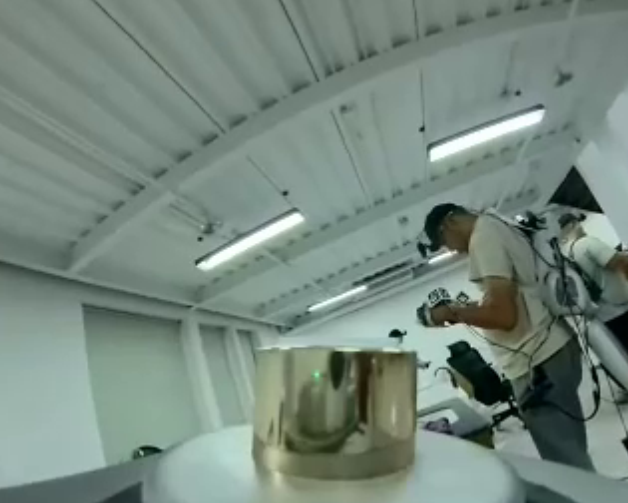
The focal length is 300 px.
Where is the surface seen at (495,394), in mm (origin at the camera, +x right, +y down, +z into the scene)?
(1916, 1466, 2597)

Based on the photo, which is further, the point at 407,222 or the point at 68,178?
the point at 407,222

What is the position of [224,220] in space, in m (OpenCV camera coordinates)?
(-0.879, -0.312, 2.936)

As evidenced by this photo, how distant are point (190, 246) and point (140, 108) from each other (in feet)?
5.482

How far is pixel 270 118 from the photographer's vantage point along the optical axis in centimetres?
193.9

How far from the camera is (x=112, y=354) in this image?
9.090ft

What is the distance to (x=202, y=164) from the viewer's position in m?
2.033

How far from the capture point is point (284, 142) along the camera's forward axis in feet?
7.642

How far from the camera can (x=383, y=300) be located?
4725mm

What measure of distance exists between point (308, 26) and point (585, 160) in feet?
12.789

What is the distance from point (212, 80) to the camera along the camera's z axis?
170.5 cm

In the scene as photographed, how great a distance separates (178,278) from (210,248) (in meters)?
0.738

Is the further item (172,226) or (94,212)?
(172,226)

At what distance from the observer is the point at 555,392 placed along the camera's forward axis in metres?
0.817

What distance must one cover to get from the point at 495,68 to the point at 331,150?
154.7 cm

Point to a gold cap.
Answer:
(335, 414)

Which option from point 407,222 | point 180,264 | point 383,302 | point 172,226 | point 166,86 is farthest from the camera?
point 383,302

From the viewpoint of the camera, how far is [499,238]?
40.99 inches
